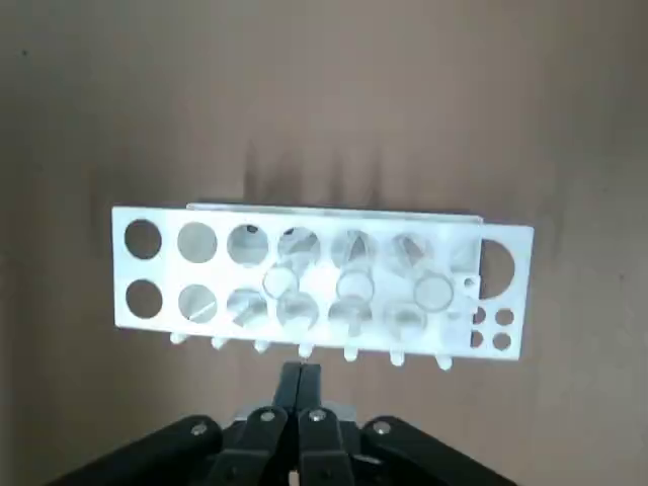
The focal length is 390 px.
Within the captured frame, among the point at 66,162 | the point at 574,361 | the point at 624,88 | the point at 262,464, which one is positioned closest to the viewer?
the point at 262,464

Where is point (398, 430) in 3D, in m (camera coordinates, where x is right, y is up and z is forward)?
(0.019, -0.048, 0.100)

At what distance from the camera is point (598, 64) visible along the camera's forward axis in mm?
261

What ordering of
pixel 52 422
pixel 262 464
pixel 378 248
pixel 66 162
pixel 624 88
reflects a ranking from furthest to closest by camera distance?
pixel 52 422 → pixel 66 162 → pixel 624 88 → pixel 378 248 → pixel 262 464

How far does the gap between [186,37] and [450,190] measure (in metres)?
0.227

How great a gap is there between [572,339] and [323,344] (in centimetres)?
19.8

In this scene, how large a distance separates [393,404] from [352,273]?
15.5cm

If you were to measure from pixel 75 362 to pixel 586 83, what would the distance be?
45.1 centimetres

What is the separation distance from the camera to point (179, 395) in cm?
32.7

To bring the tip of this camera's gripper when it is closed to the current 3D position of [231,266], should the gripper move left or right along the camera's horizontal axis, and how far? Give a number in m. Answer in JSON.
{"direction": "left", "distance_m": 0.042}

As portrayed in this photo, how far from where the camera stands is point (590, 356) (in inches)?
11.21

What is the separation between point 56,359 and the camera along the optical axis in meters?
0.336

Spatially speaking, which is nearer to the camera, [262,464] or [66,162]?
[262,464]

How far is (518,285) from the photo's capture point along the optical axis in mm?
195

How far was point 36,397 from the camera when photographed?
0.341 m

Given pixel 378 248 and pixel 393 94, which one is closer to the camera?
pixel 378 248

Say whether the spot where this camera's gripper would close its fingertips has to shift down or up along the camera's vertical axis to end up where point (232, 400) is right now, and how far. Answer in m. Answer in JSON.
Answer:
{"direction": "down", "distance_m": 0.074}

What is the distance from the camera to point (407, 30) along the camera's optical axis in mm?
273

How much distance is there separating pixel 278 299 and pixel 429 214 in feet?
0.446

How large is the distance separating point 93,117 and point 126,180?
0.055 metres

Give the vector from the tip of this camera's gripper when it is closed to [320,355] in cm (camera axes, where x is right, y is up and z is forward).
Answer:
(0.5, -3.3, 15.3)

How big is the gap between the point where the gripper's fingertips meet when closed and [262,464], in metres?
0.072

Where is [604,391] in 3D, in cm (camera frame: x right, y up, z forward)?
(20.6, -10.8, 28.7)

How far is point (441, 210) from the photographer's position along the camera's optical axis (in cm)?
28.4

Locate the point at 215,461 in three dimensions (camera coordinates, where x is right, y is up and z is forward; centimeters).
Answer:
(-2.4, -4.7, 8.4)

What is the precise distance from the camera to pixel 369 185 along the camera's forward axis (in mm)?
289
